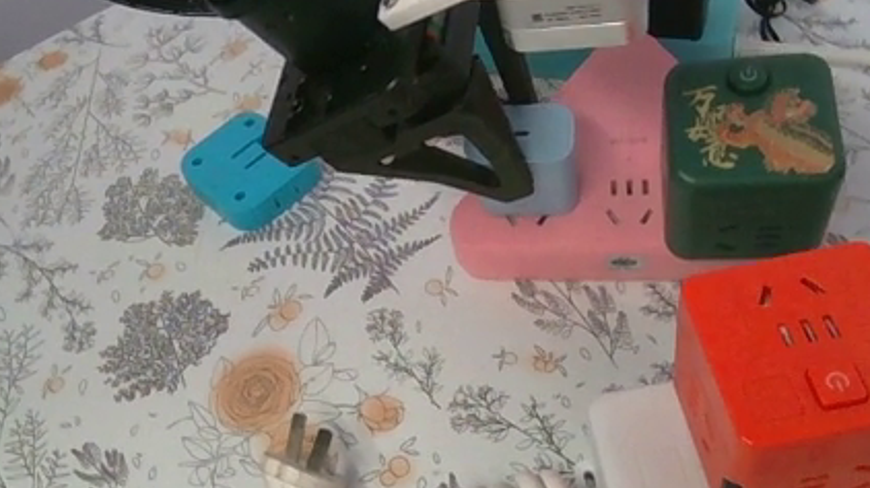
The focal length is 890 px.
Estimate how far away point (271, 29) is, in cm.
28.2
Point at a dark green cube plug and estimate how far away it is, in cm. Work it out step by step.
Position in the image: (751, 108)
Endpoints: (669, 158), (844, 155)
Apparent size = sqrt((844 - 669)^2 + (158 - 155)^2) = 175 px
Real size ≈ 5.5 cm
Distance = focal length * real size / apparent size = 890 * 5.5 / 175 = 28.0 cm
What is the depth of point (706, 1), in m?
0.41
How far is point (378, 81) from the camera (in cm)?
27.6
